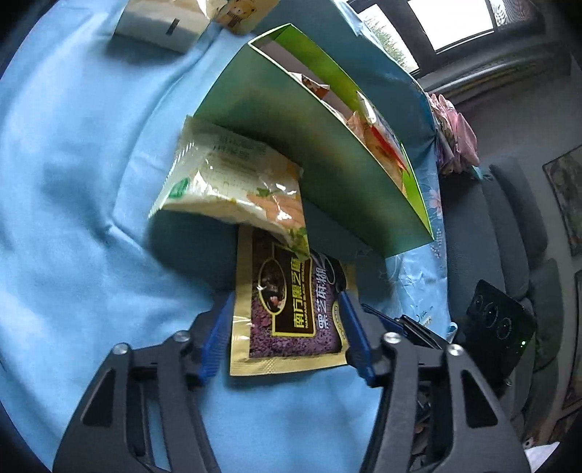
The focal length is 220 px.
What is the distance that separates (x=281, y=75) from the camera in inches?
3.99

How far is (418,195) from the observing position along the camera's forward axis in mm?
270

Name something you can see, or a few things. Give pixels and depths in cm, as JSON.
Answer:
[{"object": "pale snack bag", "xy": [232, 178], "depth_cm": 11.0}]

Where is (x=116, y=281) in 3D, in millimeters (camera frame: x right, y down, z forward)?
(-78, 19, 75)

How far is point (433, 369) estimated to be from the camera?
63 mm

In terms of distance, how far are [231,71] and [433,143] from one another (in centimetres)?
83.1

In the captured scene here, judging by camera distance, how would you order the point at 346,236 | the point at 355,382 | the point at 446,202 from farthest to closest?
the point at 446,202 → the point at 346,236 → the point at 355,382

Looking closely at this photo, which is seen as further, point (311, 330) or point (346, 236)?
point (346, 236)

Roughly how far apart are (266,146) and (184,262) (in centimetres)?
8.6

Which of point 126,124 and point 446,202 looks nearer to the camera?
point 126,124

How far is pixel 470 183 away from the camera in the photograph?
75.2 cm

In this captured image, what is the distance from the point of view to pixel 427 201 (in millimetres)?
646

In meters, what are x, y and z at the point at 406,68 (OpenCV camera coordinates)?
(0.766, -1.141, 1.022)

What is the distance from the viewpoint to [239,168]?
0.116m

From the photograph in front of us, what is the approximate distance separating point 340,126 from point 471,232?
35.94 inches

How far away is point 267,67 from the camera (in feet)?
0.319

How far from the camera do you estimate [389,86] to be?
1.501 ft

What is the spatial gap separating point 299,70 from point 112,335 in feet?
1.113
